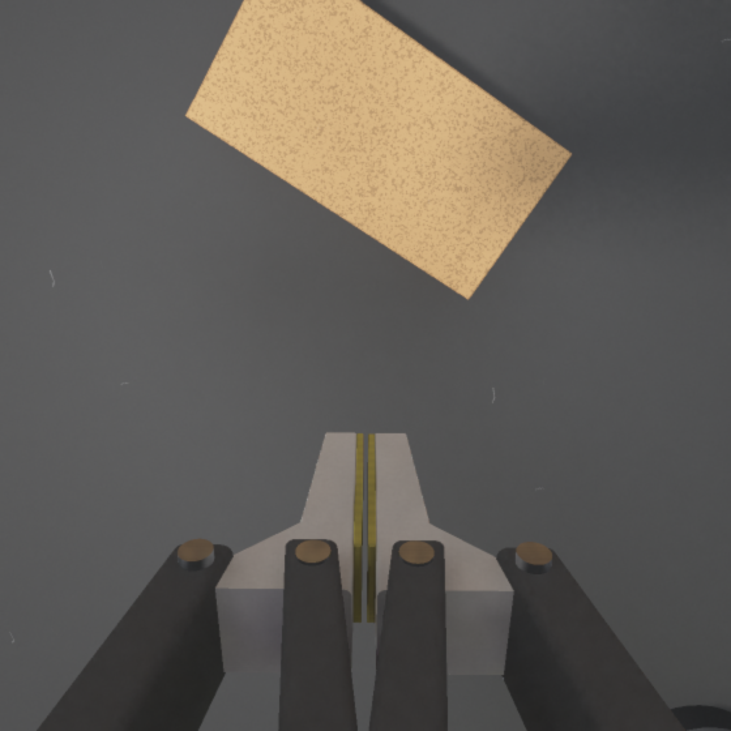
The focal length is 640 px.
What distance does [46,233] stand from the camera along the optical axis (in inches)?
12.57

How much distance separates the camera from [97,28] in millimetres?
289

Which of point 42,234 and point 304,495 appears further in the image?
point 304,495

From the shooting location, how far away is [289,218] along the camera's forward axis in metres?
0.316

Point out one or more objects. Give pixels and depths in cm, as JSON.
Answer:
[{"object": "box", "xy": [377, 132], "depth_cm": 27.9}]

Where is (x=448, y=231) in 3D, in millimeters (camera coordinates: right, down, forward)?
(38, -62, 293)

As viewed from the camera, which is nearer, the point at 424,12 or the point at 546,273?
the point at 424,12

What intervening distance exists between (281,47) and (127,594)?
0.322 meters

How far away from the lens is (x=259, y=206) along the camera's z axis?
0.314m

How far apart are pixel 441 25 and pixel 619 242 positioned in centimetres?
13.4

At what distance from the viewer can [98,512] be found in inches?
14.67

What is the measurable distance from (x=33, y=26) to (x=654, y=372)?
1.141ft

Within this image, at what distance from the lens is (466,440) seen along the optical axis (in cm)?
35.5

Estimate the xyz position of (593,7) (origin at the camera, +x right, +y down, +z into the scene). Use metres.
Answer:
(0.102, -0.160, 0.283)

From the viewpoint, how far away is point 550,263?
0.321 metres

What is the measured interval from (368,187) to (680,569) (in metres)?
0.292

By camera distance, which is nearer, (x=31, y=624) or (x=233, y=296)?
(x=233, y=296)

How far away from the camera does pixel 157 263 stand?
12.74 inches
